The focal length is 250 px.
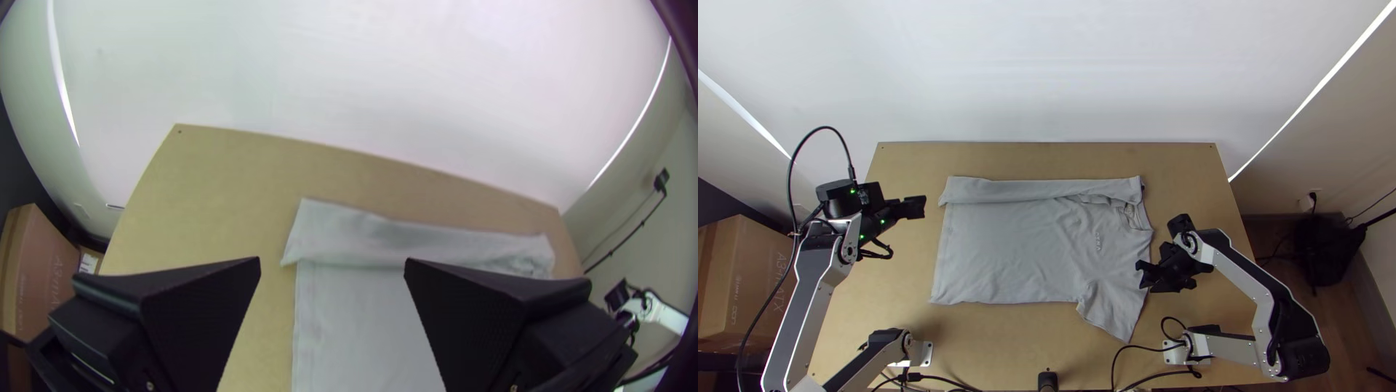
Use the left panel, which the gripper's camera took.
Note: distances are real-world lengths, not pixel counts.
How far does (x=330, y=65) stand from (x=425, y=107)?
0.203 metres

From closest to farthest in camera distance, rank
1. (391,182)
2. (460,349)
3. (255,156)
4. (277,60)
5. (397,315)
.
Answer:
(460,349), (397,315), (277,60), (255,156), (391,182)

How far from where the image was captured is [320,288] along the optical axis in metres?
0.315

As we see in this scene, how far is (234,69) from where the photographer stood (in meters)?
0.368

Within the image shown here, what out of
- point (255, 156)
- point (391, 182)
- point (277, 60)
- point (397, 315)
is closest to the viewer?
point (397, 315)

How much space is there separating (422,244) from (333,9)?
407mm

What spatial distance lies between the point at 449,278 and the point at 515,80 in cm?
53.2

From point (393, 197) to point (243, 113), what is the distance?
0.324m

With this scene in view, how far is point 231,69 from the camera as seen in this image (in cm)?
36.8

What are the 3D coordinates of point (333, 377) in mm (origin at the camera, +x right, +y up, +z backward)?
(1, -212, -243)

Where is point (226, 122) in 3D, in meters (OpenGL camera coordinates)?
(-0.211, 0.151, -0.451)

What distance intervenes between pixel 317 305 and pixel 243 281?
236 millimetres

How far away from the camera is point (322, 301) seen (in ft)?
0.995

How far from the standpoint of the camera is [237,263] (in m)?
0.086

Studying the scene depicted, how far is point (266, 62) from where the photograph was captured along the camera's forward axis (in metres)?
0.367

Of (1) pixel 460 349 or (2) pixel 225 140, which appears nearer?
(1) pixel 460 349

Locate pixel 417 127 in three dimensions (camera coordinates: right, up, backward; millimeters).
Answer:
(171, 148, -482)

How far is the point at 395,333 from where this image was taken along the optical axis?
0.296 metres

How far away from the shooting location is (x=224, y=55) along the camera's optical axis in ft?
1.136

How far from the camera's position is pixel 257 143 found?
0.451 meters

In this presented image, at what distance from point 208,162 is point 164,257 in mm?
183

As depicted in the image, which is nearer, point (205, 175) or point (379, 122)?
point (205, 175)

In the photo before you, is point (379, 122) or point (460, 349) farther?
point (379, 122)
